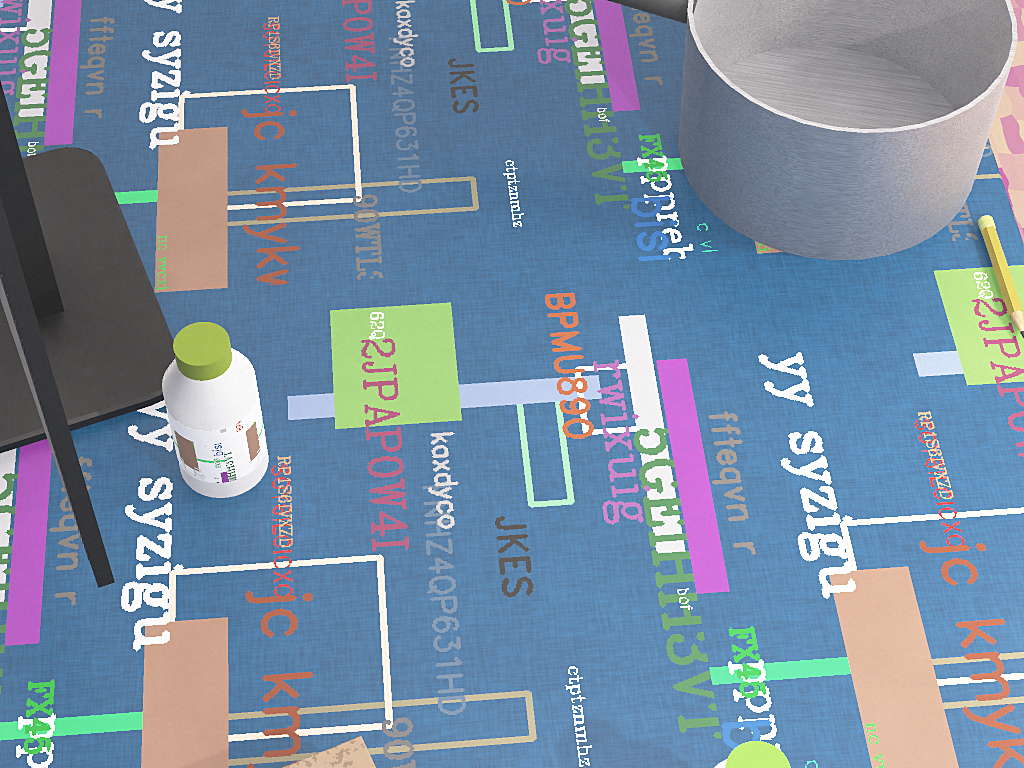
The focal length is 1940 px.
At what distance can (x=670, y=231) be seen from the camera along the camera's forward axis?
1225mm

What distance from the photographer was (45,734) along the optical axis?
1008 mm

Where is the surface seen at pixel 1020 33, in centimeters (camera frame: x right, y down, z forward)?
(69.3, -47.8, 263.9)

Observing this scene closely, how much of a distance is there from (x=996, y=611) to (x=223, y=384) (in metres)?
0.437

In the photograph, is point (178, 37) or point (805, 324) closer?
point (805, 324)

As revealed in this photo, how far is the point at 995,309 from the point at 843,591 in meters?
0.232

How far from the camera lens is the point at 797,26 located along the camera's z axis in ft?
4.297

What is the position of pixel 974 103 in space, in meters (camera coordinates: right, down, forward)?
(0.271, -0.164, 1.133)

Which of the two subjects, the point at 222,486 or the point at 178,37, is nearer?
the point at 222,486

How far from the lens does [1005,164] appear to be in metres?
2.488

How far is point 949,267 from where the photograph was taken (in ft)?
3.964

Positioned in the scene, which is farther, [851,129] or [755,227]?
[755,227]

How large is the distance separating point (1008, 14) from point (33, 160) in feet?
2.034

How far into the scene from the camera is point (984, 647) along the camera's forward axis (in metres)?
1.043

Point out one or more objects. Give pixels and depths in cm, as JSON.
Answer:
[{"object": "pencil", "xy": [1002, 272], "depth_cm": 119.4}]

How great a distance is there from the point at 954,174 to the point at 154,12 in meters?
0.560

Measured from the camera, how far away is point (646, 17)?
4.418 feet

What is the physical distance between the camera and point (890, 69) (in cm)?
131.1
